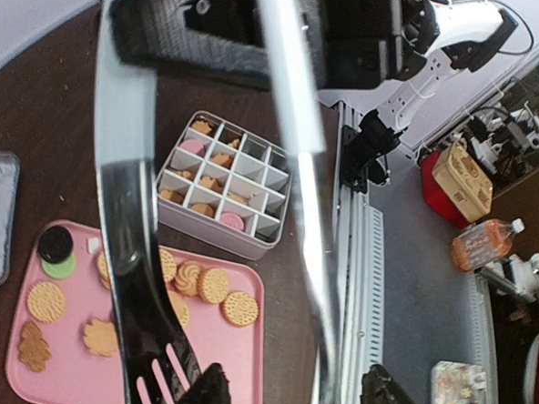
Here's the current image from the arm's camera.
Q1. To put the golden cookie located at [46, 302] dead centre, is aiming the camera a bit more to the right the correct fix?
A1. no

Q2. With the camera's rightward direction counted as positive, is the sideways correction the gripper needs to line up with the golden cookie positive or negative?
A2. negative

